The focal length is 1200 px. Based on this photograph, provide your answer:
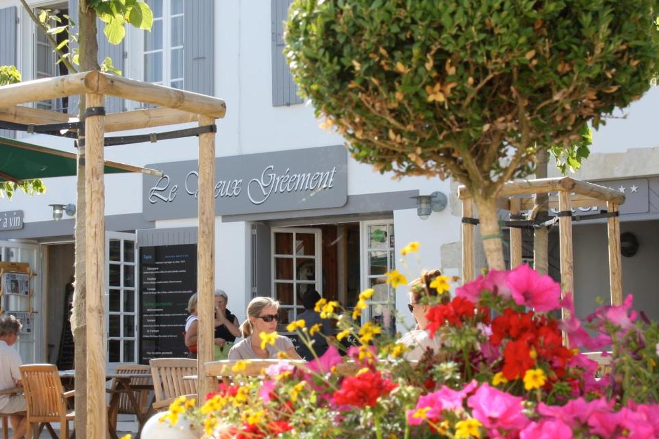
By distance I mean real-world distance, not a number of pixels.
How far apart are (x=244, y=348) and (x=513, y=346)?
5267mm

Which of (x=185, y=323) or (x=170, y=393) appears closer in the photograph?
(x=170, y=393)

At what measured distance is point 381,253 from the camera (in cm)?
1325

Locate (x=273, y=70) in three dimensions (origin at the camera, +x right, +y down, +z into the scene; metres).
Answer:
(-0.64, -1.71, 13.67)

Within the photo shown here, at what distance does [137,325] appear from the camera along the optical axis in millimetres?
14604

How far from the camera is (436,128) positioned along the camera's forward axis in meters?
3.24

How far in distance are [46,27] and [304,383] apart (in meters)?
4.25

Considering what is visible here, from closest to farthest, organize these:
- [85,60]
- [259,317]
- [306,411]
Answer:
1. [306,411]
2. [85,60]
3. [259,317]

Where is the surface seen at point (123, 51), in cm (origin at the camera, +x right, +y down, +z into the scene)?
(-261, -213, 1505)

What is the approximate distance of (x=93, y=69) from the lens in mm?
5648

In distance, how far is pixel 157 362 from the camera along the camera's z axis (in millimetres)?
8659

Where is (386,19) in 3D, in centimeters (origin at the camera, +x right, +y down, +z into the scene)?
(14, -51, 303)

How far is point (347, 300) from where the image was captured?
14.7m

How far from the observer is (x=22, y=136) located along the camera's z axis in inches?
611

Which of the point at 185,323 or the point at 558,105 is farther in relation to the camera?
the point at 185,323

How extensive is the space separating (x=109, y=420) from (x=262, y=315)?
3101 millimetres

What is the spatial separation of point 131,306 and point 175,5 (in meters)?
3.76

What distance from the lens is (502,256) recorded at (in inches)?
139

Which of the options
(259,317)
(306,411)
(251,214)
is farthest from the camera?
(251,214)

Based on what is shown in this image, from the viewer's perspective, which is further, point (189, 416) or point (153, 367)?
point (153, 367)

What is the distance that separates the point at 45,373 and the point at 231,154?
15.2 ft

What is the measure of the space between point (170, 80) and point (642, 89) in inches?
467

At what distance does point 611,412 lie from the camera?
260 centimetres
